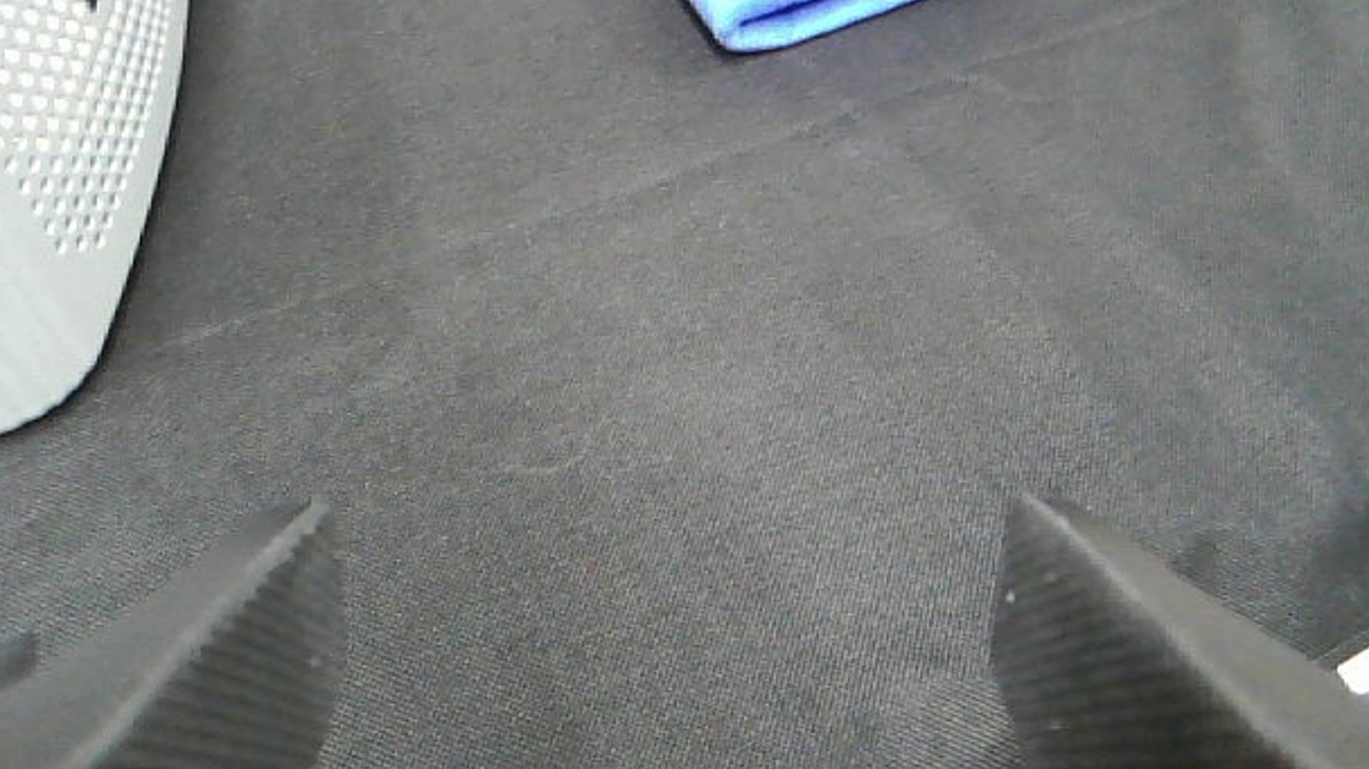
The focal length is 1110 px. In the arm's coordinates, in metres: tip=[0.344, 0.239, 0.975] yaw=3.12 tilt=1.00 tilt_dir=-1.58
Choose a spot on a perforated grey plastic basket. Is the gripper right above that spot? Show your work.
Perforated grey plastic basket: pixel (43, 136)
Where the gripper would land: below the picture
Error right in the picture: about -0.213 m
Error up in the picture: about 0.225 m
Picture right, in the arm's axes = (cos(yaw), sin(yaw)) = (cos(3.12), sin(3.12)) = (-1.000, 0.022)
Picture up, in the arm's axes = (-sin(yaw), cos(yaw)) = (-0.022, -1.000)
Move = error right * picture right + error up * picture up = -0.213 * (-1.000, 0.022) + 0.225 * (-0.022, -1.000) = (0.208, -0.230) m
New position = tip + move = (0.344, 0.239) + (0.208, -0.230) = (0.552, 0.009) m
Distance to move = sqrt(0.208^2 + (-0.230)^2) = 0.310 m
Lined up (within 0.02 m)? 0.310 >= 0.02, so no
